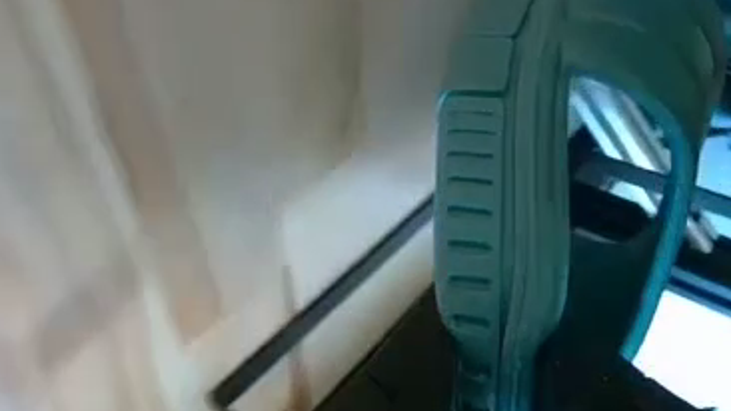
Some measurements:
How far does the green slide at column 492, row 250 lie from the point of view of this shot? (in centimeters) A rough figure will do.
8 cm
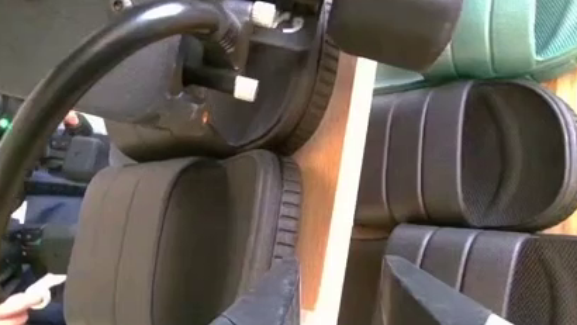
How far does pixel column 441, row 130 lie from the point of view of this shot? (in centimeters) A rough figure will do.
28 cm
